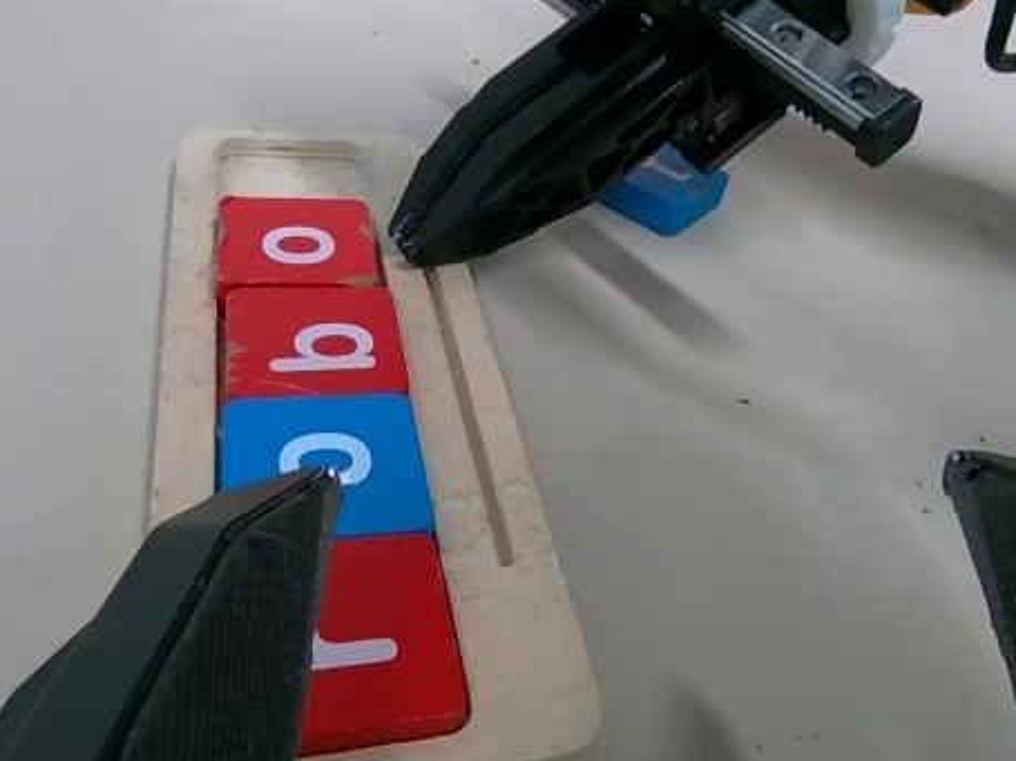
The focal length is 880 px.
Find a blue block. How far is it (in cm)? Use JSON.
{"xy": [362, 436], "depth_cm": 14.6}
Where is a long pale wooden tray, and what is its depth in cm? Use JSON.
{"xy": [521, 643], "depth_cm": 13.5}
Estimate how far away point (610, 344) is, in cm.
19.3
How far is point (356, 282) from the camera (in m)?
0.18
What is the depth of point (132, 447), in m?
0.15
